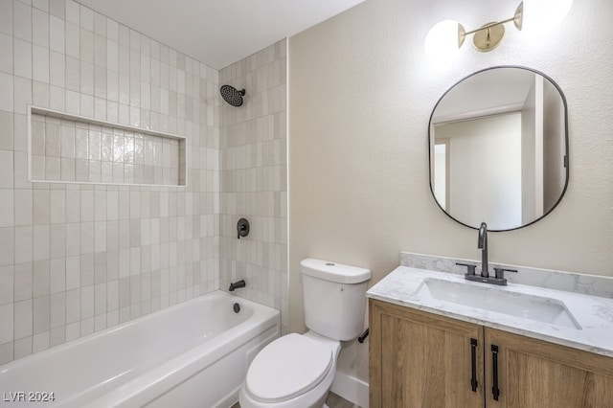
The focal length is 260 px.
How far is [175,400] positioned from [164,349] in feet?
2.43

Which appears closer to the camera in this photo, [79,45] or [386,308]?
[386,308]

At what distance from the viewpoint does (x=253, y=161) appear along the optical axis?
2.10 meters

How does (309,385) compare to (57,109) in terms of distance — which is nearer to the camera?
(309,385)

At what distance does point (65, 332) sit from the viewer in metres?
1.54

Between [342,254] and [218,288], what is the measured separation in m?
1.34

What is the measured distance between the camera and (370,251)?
5.14ft

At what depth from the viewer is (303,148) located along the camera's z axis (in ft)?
6.04

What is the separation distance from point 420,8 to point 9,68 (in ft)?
7.19

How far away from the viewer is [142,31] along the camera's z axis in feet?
5.98

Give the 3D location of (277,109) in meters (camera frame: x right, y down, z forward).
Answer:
(-0.22, -0.71, 1.95)

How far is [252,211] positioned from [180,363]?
1.11 metres

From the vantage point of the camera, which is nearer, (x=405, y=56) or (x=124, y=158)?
(x=405, y=56)

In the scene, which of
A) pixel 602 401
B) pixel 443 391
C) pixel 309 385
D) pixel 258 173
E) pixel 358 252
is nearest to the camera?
pixel 602 401

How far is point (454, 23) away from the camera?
124 cm

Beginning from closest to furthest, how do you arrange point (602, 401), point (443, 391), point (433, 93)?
point (602, 401)
point (443, 391)
point (433, 93)

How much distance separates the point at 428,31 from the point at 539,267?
1272 millimetres

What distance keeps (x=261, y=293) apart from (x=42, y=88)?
6.15 ft

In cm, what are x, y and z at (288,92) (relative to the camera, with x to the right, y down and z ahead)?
(-13, -83, 191)

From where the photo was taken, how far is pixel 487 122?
1.25 m

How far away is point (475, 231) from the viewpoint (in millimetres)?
1261

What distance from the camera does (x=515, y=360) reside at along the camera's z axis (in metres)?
0.80

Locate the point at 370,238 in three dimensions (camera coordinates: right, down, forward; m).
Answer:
(0.39, 0.21, 1.57)
